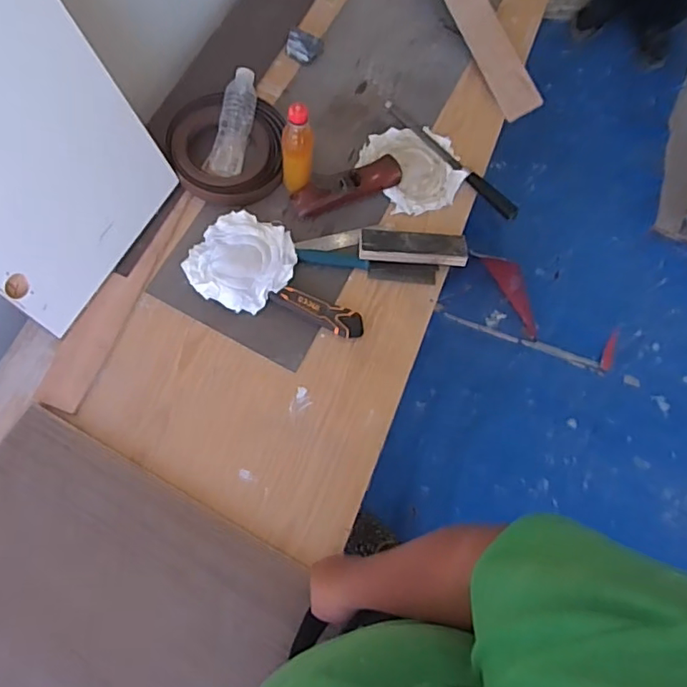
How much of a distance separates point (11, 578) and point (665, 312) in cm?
167.4

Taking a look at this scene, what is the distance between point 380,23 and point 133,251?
2.268 feet

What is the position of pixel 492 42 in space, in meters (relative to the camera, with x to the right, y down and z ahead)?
(0.279, -0.569, 1.087)

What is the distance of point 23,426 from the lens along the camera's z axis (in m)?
0.777

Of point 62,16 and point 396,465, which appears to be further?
point 396,465

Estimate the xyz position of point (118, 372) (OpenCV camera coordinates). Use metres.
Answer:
(-0.349, 0.045, 0.834)

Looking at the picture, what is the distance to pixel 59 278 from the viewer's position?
0.803 metres

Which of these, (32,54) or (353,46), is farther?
(353,46)

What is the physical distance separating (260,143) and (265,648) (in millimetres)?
800

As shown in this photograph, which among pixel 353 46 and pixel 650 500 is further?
pixel 650 500

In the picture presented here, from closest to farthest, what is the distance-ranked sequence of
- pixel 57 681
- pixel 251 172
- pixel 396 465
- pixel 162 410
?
pixel 57 681, pixel 162 410, pixel 251 172, pixel 396 465

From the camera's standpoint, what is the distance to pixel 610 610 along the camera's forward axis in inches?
8.23

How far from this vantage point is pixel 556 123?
185.1cm

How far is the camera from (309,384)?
0.857 meters

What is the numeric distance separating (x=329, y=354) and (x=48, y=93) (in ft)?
1.736

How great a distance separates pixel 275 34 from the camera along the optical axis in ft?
3.640

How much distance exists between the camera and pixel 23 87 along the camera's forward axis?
2.237ft

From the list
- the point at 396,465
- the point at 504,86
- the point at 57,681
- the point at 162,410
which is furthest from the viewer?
the point at 396,465

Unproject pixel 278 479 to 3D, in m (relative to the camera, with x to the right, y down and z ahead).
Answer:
(-0.097, 0.199, 0.799)

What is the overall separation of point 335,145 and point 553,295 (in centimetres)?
87.3

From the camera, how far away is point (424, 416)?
1437mm

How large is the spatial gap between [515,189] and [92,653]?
5.354 ft

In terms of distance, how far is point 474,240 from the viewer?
165.8 cm
